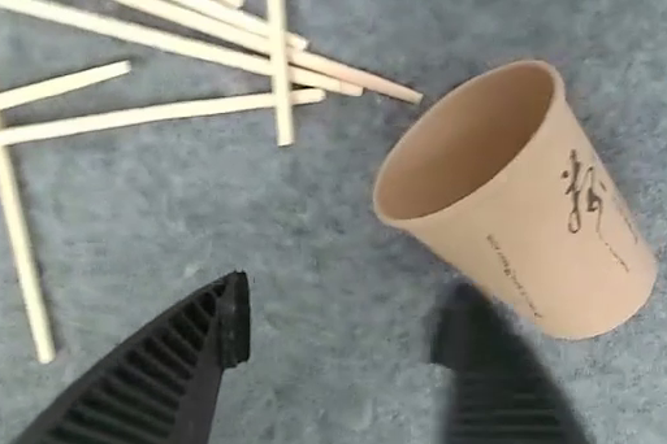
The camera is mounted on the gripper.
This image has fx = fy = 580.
> Figure out the length of the brown paper cup at 497,179.
about 10.2cm
> Tell me if the brown paper cup at 497,179 would slide into a 9cm opening without touching the sides. (yes/no)
yes
> What depth would a depth sensor at the camera report for the brown paper cup at 497,179?
about 17.3cm
